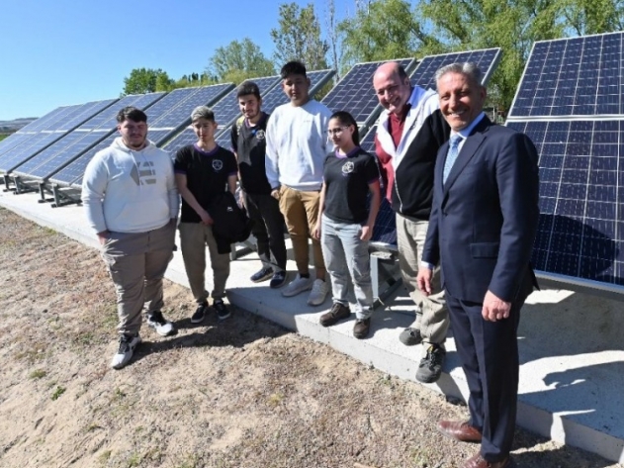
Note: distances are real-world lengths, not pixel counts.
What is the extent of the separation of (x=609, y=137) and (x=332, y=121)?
8.20 feet

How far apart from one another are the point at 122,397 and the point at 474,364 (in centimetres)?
294

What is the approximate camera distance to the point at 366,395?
11.0ft

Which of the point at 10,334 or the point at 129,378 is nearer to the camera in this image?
the point at 129,378

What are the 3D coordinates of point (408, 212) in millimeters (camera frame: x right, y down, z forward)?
(723, -161, 3155)

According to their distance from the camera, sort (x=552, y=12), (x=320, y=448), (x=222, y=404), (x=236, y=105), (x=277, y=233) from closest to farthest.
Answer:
(x=320, y=448)
(x=222, y=404)
(x=277, y=233)
(x=236, y=105)
(x=552, y=12)

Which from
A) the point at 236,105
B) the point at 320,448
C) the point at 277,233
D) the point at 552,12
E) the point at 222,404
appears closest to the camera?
the point at 320,448

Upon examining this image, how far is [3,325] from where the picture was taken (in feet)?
18.0

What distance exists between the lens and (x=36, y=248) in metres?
8.16

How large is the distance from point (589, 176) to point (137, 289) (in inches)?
162

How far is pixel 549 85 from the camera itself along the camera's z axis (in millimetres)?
4742

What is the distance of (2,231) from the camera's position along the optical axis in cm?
958

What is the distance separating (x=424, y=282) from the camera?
107 inches

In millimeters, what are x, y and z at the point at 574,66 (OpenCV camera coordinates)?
(3122, -1992, 4900)

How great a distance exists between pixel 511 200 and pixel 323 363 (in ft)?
8.12

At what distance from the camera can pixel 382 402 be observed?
3.25m

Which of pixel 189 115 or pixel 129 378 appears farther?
pixel 189 115

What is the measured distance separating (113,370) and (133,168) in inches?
74.3

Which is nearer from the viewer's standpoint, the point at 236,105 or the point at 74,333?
the point at 74,333

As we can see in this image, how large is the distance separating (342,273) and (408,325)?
2.54ft

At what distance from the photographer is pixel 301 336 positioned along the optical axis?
4282mm

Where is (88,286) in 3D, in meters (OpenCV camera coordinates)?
(-3.07, 0.73, 6.27)

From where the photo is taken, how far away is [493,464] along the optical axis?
7.85 ft
